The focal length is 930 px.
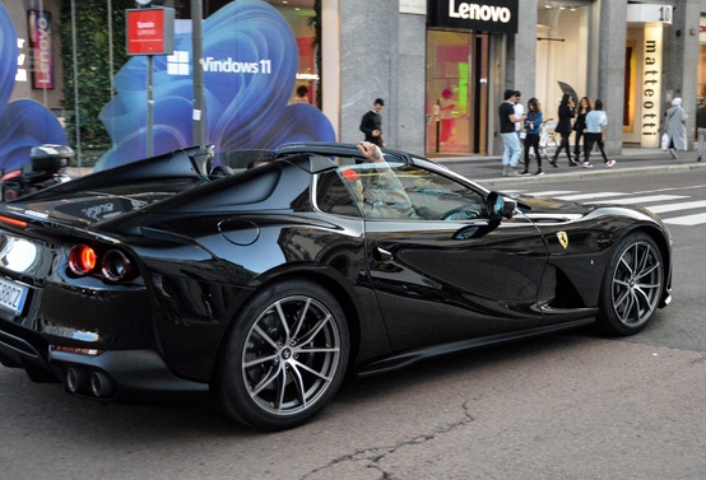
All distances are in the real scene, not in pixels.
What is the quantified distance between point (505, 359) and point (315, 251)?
1.77 meters

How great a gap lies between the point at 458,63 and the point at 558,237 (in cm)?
2060

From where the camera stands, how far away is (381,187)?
5091 mm

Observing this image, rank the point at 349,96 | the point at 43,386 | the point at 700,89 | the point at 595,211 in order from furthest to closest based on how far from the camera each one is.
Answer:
1. the point at 700,89
2. the point at 349,96
3. the point at 595,211
4. the point at 43,386

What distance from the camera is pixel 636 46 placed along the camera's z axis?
1297 inches

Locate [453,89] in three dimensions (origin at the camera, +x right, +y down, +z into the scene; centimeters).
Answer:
(279, -420, 2588)

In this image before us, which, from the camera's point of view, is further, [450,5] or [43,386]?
[450,5]

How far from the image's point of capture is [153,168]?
5361mm

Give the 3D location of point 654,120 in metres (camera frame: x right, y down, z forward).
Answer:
(10.64, -4.23, 32.67)

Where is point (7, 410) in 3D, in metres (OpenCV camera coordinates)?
(-1.73, 0.86, 4.68)

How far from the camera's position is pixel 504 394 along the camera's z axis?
4950 millimetres

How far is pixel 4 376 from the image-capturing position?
17.4 ft

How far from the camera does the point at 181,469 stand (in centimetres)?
392

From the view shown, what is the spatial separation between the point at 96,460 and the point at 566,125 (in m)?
21.4

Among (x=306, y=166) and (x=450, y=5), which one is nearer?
(x=306, y=166)

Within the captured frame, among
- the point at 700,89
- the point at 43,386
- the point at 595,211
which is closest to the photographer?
the point at 43,386

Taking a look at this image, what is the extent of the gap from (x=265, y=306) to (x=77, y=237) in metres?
0.89

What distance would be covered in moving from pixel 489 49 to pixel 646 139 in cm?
993

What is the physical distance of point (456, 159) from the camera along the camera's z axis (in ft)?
82.2

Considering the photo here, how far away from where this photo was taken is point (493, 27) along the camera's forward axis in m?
24.7

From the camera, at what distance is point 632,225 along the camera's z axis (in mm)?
6083

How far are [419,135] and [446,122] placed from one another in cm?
240

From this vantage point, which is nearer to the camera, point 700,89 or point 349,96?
point 349,96
